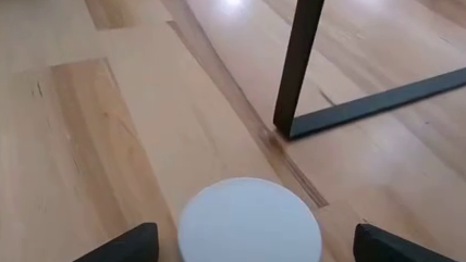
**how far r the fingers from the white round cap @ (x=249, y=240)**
6 millimeters

